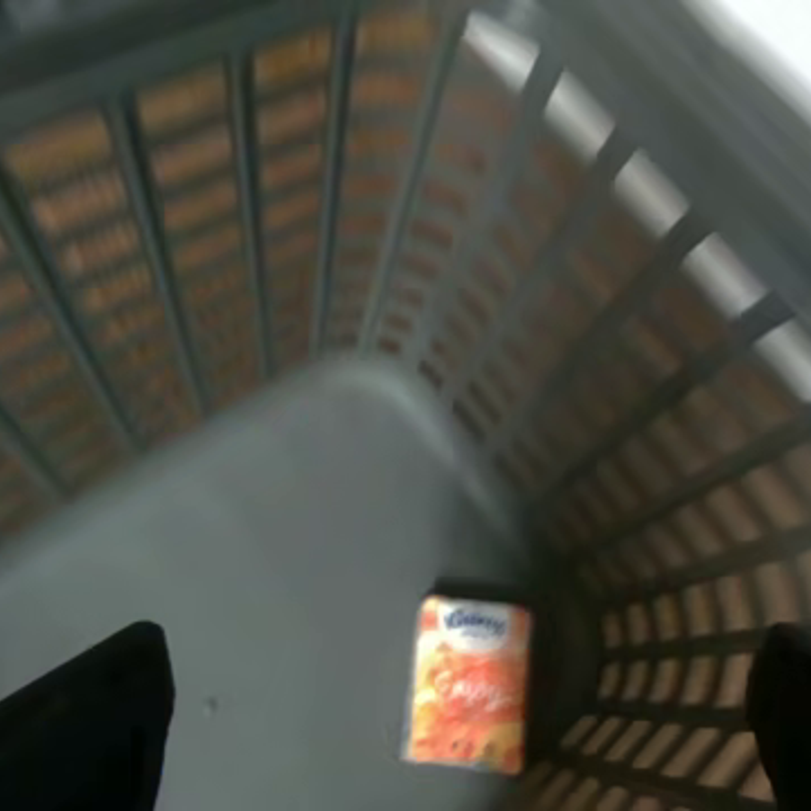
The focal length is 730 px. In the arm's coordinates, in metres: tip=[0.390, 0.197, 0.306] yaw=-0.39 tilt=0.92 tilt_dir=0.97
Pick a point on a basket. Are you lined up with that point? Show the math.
Basket: pixel (656, 404)
Spot straight below the gripper: (294, 724)
Offset right in the picture ≈ 0.115 m
Offset up in the picture ≈ 0.111 m
Picture right, in the arm's axes = (cos(yaw), sin(yaw)) = (cos(-0.39), sin(-0.39)) = (0.925, -0.380)
Picture up, in the arm's axes = (-sin(yaw), cos(yaw)) = (0.380, 0.925)
Move = offset right × picture right + offset up × picture up = 0.115 × (0.925, -0.380) + 0.111 × (0.380, 0.925) = (0.149, 0.059) m
Goal = tip + move = (0.390, 0.197) + (0.149, 0.059) = (0.539, 0.256) m
Distance to move = √(0.149² + 0.059²) = 0.160 m
Lined up (within 0.02 m)? 0.160 ≥ 0.02, so no
